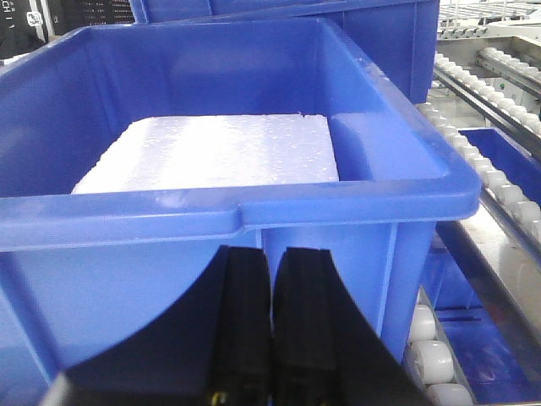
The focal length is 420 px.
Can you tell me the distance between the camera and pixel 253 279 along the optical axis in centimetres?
10.0

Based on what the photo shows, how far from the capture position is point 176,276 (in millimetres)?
228

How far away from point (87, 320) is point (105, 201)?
90mm

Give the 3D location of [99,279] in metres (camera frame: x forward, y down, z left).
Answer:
(0.228, 0.052, 0.088)

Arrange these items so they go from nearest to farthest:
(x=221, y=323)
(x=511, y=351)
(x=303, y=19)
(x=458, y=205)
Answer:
(x=221, y=323)
(x=458, y=205)
(x=511, y=351)
(x=303, y=19)

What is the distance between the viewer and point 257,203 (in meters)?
0.195

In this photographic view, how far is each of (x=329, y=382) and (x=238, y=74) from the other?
581mm

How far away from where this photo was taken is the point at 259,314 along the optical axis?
0.087 metres

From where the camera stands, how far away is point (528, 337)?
305 mm

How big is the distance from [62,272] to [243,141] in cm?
27.0

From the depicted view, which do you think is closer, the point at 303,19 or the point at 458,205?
the point at 458,205

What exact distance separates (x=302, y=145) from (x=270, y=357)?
37.8cm

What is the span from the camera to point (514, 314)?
32.2cm

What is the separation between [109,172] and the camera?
41.0 centimetres

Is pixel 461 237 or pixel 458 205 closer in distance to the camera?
pixel 458 205

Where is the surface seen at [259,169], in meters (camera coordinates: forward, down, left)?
(0.399, -0.014, 0.001)

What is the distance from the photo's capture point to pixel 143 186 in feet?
1.245

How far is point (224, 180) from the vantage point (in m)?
0.383

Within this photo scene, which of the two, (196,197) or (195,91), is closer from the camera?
(196,197)

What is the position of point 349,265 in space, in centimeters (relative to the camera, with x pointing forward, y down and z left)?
(23.2, 4.5, -5.0)

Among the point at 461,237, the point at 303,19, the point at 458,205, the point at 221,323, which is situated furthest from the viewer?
the point at 303,19

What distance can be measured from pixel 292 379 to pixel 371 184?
144mm

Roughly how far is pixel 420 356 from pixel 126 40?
54.0 centimetres
